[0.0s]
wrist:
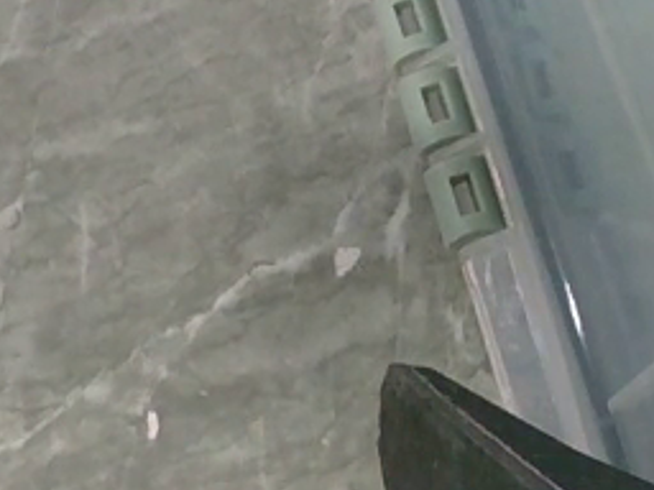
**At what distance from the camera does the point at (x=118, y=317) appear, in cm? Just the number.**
33.5

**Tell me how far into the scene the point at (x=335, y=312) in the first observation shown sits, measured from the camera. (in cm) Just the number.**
33.1

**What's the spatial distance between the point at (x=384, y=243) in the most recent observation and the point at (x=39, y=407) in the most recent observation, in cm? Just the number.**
11.4

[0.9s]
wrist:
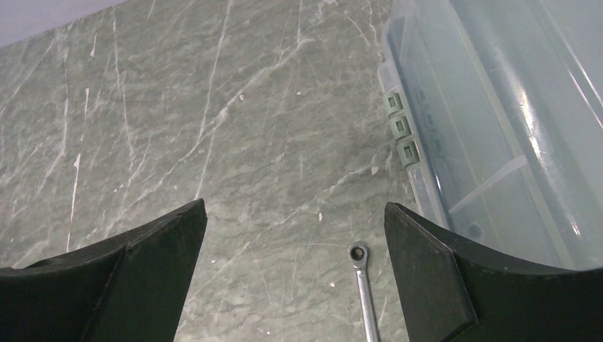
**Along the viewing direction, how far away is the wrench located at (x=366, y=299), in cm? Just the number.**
28.9

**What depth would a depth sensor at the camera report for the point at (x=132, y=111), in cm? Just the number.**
44.2

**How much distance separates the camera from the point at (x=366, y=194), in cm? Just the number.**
32.0

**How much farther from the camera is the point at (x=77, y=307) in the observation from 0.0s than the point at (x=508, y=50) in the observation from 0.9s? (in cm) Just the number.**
22.0

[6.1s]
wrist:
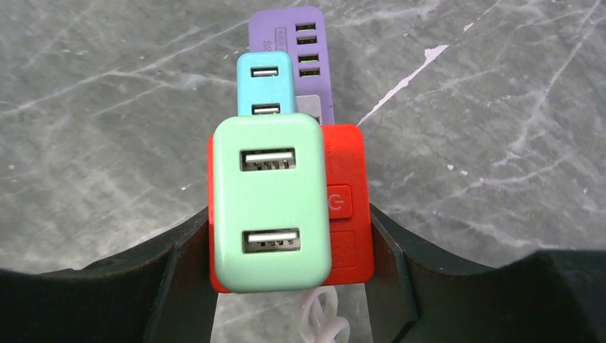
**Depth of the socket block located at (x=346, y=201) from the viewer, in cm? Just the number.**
11.4

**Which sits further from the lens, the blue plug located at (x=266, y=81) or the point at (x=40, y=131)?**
point at (x=40, y=131)

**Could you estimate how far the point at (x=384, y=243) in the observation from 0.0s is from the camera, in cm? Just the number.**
33.6

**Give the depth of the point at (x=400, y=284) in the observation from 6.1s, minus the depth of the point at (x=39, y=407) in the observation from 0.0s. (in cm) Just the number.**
-24.6

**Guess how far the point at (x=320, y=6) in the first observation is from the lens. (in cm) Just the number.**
36.3

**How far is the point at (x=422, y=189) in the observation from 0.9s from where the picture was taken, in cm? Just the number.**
20.0

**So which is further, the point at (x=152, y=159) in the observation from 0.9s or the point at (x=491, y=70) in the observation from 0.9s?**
point at (x=152, y=159) in the observation from 0.9s

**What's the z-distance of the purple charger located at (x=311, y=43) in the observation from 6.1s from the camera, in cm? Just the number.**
19.3

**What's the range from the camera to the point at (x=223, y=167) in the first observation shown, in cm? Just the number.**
34.8

